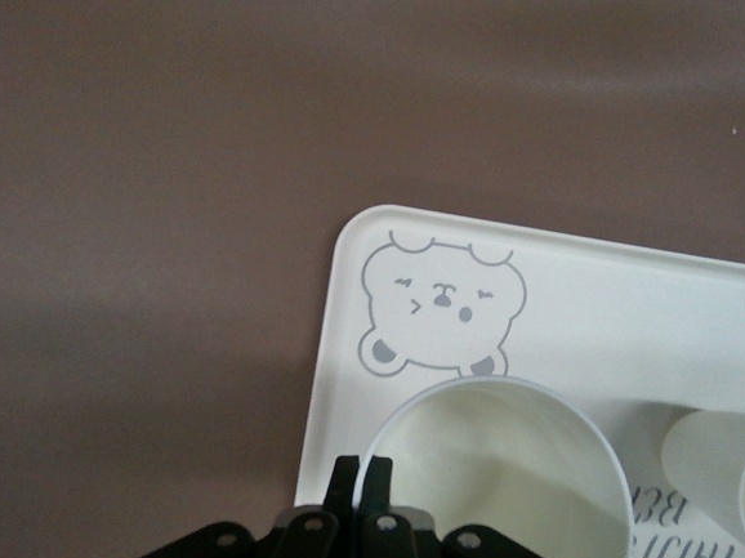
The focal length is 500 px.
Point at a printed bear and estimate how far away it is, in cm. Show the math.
Position in the image: (445, 306)
Edges: (369, 304), (522, 310)
Apparent span = sqrt((522 - 369)**2 + (310 - 304)**2) = 153 px
True span ~ 9.6 cm
Depth = focal length * true span / apparent span = 500 * 9.6 / 153 = 31.4 cm
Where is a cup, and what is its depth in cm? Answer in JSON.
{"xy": [734, 463], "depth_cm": 24.3}
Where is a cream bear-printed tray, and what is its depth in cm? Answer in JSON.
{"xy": [648, 335], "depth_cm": 31.6}
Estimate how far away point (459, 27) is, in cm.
31.9
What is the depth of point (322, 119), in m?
0.314
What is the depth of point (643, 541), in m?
0.314
